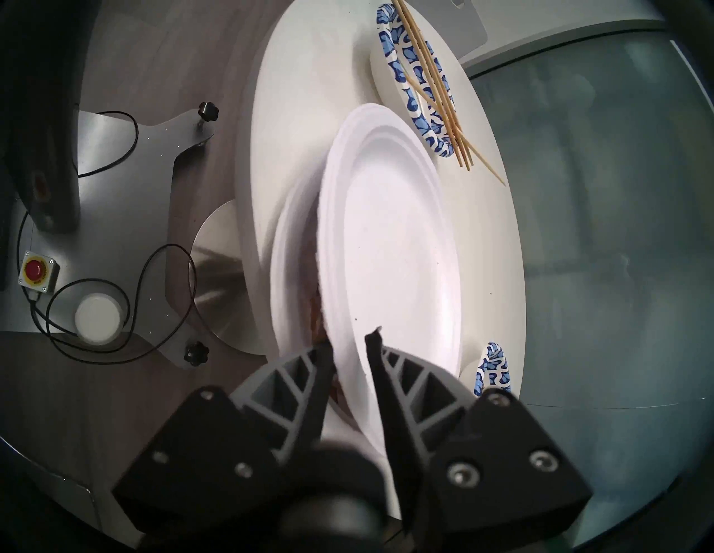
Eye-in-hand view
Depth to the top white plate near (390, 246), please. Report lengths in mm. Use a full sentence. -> The camera is separated from the top white plate near (390, 246) by 228 millimetres.
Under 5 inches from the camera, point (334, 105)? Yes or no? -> no
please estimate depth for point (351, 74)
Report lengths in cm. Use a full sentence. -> The estimated depth of point (351, 74) from the camera is 24.8 centimetres.
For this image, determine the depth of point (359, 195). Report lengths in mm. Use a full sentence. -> From the lens, point (359, 195) is about 197 millimetres away.
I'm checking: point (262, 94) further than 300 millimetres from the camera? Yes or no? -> no
